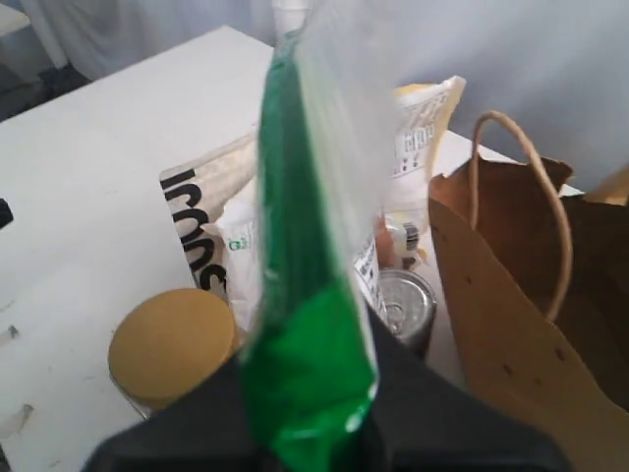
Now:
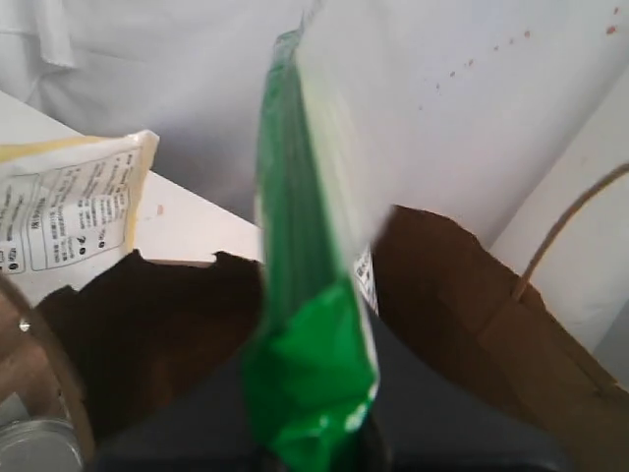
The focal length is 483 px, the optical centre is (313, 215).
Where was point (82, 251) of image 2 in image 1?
[404, 168]
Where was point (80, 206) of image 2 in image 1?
[406, 136]
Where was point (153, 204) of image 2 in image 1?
hidden
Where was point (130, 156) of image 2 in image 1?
[443, 97]
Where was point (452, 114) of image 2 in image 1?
out of view
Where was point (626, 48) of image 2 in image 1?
out of view
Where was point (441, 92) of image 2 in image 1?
out of view
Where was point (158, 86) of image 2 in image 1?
[416, 39]
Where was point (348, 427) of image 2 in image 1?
on the gripper
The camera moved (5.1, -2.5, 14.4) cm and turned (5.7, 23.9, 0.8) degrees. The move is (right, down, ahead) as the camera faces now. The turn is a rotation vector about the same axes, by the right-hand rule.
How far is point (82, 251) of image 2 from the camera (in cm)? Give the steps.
Same point in image 1: (404, 168)
Lens distortion: small
Corrected for the turn = (404, 168) rotated by (-5.7, -23.9, -0.8) degrees = (199, 217)
Shift in x = 199 - 82 = 117 px
Pixels from centre = 199 - 313 = -114 px
Depth = (focal length × move right - pixels from centre × move ahead) / shift = (483 × 5.1 - (-114) × 14.4) / 117 = (2463.3 - (-1641.6)) / 117 = 4104.9 / 117 = 35.1 cm
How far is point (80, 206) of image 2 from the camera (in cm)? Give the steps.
Same point in image 1: (406, 136)
Lens distortion: small
Corrected for the turn = (406, 136) rotated by (-5.7, -23.9, -0.8) degrees = (201, 185)
Shift in x = 201 - 80 = 121 px
Pixels from centre = 201 - 313 = -112 px
Depth = (focal length × move right - pixels from centre × move ahead) / shift = (483 × 5.1 - (-112) × 14.4) / 121 = (2463.3 - (-1612.8)) / 121 = 4076.1 / 121 = 33.7 cm
